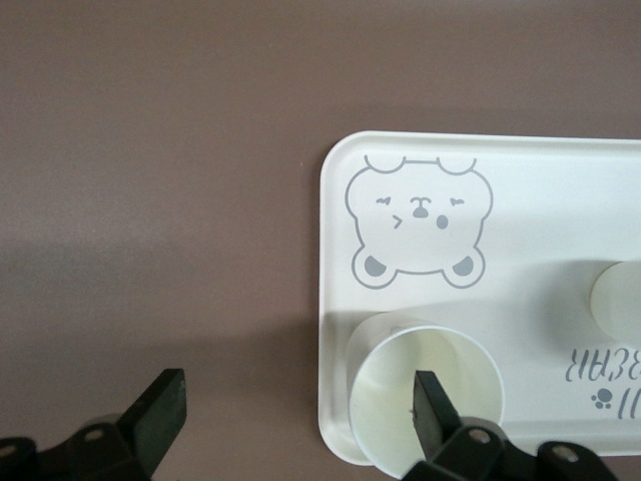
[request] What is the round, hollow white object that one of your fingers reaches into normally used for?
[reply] Drinking
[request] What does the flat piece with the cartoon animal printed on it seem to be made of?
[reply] Plastic
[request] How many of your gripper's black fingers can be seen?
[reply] Two
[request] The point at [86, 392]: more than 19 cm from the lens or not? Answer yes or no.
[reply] yes
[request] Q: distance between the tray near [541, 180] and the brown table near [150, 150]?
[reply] about 27.0 cm
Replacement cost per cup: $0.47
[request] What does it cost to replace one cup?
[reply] $0.47 per cup
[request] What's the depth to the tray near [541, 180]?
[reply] about 27.4 cm
